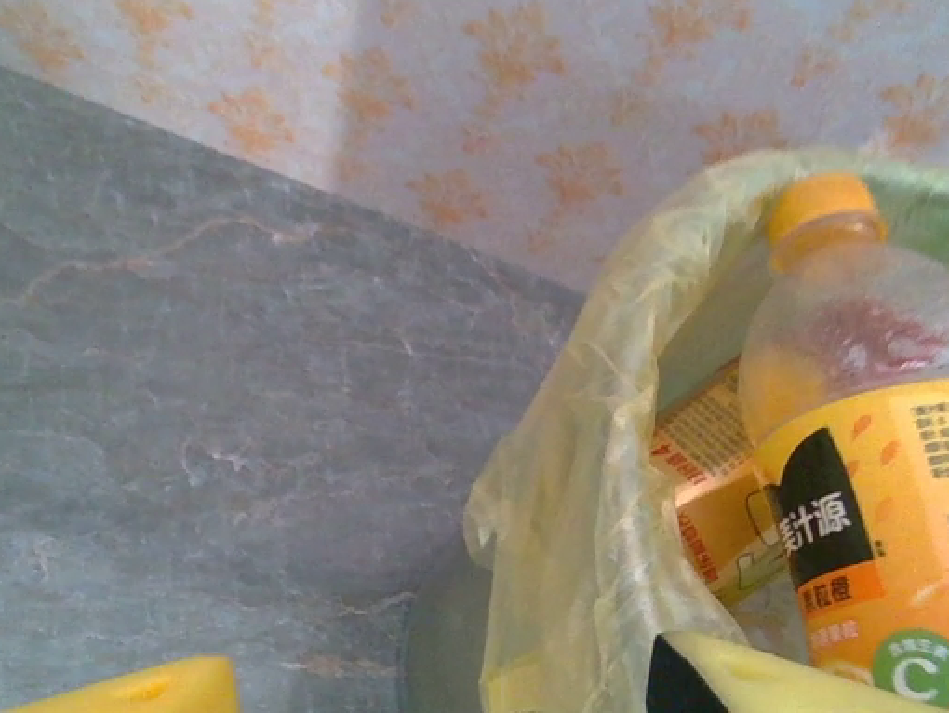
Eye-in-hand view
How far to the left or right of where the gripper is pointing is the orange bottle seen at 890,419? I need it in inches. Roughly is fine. right: 4 inches
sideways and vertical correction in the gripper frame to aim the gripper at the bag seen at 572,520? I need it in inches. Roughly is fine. right: 1 inch and down: 1 inch
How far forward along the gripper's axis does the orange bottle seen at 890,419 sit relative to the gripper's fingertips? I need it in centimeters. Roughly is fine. 7 centimeters
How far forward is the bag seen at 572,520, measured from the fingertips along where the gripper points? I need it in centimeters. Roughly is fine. 7 centimeters
